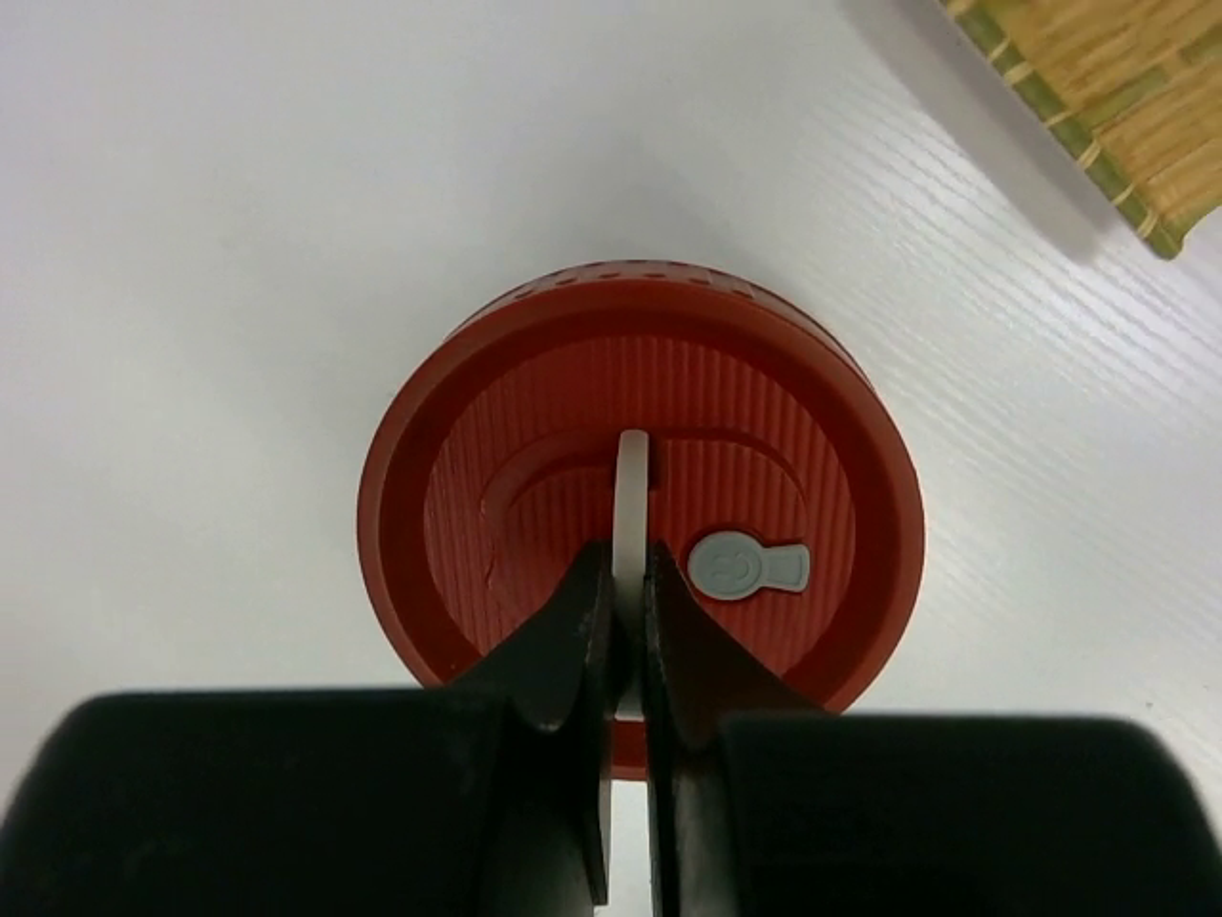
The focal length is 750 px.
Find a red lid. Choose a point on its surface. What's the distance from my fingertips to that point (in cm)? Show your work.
Where the fingertips would meet: pixel (625, 556), depth ≈ 14.9 cm
Red lid: pixel (489, 469), depth ≈ 14.6 cm
Forward = object depth − fingertip depth = 14.6 − 14.9 = -0.3 cm
Right of the fingertips ≈ -2.7 cm
Down from the fingertips ≈ -1.7 cm
Total distance = √(forward² + right² + down²) = √((-0.3)² + (-2.7)² + (-1.7)²) = 3.2 cm
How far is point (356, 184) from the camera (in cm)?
27.9
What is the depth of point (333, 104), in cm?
27.3
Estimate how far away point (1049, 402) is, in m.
0.27
